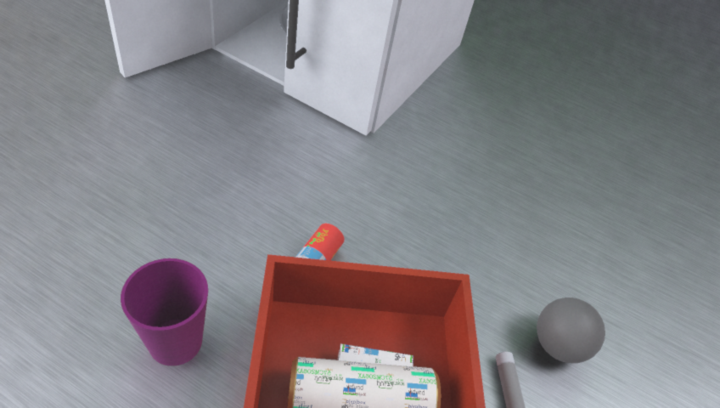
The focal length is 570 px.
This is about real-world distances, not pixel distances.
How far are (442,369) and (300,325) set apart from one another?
0.151m

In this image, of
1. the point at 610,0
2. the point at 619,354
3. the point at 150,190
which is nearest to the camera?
the point at 619,354

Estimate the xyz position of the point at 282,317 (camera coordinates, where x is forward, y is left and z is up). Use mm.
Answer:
(592, 80, -117)

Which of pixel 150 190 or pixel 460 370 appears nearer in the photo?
pixel 460 370

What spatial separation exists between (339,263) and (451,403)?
0.570 ft

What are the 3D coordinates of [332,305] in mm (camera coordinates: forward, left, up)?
(607, 29, -107)

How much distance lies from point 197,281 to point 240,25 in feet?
1.698

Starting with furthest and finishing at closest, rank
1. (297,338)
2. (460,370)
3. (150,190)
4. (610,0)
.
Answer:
(610,0) → (150,190) → (297,338) → (460,370)

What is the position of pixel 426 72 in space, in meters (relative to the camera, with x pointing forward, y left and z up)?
(0.884, -0.103, 0.202)

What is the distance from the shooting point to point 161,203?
66.9 centimetres

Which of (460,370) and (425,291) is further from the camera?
(425,291)

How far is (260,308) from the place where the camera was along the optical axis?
0.514 meters

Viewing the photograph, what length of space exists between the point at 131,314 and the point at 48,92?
422 millimetres

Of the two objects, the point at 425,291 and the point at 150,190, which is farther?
the point at 150,190

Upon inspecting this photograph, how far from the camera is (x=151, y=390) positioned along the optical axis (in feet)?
1.731

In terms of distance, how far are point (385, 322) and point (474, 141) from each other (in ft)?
1.091

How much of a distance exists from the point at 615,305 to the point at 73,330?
0.584 meters

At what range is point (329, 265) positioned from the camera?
55.5cm

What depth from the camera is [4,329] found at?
1.790ft

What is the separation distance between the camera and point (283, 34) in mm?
914

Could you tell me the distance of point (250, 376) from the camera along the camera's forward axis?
0.472 metres

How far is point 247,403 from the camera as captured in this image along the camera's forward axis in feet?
1.501

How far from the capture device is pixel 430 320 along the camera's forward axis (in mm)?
615
